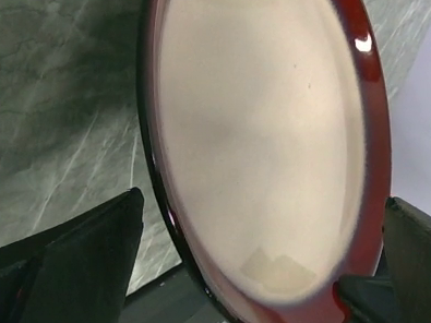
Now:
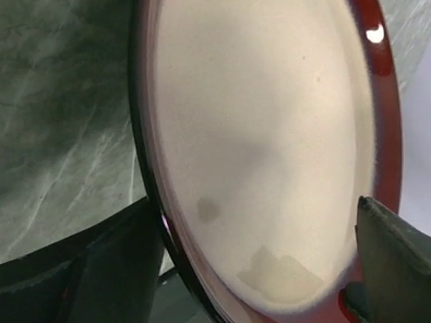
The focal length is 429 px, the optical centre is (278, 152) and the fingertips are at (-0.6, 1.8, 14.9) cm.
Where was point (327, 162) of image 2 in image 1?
[317, 164]
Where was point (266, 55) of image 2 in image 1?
[257, 64]
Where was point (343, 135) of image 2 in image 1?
[334, 139]
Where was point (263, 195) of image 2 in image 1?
[259, 196]
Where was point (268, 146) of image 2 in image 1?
[264, 150]
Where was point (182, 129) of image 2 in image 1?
[185, 135]
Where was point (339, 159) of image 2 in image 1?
[328, 162]
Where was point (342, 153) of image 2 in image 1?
[330, 156]
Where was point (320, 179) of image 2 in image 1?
[312, 180]
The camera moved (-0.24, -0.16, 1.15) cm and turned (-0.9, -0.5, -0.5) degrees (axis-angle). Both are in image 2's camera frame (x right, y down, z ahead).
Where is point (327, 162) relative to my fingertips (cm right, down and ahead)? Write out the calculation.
Same point in image 1: (317, 164)
Lens distortion: small
Without the rotation = (317, 164) rotated by (0.9, 0.5, 0.5) degrees = (321, 158)
Parallax in x = 321 − 327 = -6 px, too small to triangulate
Depth by eye ≈ 24.1 cm
Right of the camera = (x − centre x) × depth / focal length = (327 − 278) × 24.1 / 429 = 2.8 cm
Down from the camera = (y − centre y) × depth / focal length = (162 − 152) × 24.1 / 429 = 0.6 cm
From the fingertips = (right, down, depth) − fingertips = (2.8, 0.6, 24.1) − (-0.6, 1.8, 14.9) = (3.4, -1.2, 9.2) cm
If I closed now, would that point be between the fingertips? no
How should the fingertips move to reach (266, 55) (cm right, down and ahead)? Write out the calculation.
Same point in image 1: (257, 64)
Lens distortion: small
Without the rotation = (257, 64) rotated by (0.9, 0.5, 0.5) degrees = (261, 57)
Parallax in x = 261 − 266 = -5 px, too small to triangulate
Depth by eye ≈ 18.9 cm
Right of the camera = (x − centre x) × depth / focal length = (266 − 278) × 18.9 / 429 = -0.5 cm
Down from the camera = (y − centre y) × depth / focal length = (55 − 152) × 18.9 / 429 = -4.3 cm
From the fingertips = (right, down, depth) − fingertips = (-0.5, -4.3, 18.9) − (-0.6, 1.8, 14.9) = (0.1, -6.1, 4.0) cm
If I closed now, would that point be between the fingertips? no
